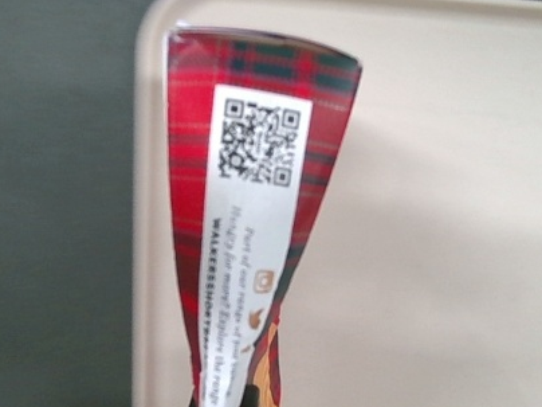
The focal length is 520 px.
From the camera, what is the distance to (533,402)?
26.9cm

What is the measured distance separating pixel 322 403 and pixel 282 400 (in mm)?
21

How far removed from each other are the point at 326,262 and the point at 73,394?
145mm

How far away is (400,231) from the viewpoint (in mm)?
253

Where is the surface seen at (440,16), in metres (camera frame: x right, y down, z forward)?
(0.076, -0.083, 0.240)

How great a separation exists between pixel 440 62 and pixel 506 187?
0.07 meters

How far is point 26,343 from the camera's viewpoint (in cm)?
25.1

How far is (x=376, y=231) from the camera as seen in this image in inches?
9.92

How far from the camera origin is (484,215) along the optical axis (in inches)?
9.99

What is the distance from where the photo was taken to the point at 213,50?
0.11 metres

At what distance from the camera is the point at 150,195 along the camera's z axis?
0.24 meters

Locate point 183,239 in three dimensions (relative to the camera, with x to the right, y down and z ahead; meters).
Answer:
(-0.019, 0.008, 0.114)

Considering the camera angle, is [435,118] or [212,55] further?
[435,118]

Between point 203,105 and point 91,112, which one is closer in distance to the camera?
point 203,105

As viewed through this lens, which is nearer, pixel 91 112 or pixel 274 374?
pixel 274 374

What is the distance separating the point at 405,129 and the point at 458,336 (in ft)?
0.35

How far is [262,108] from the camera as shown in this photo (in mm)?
111
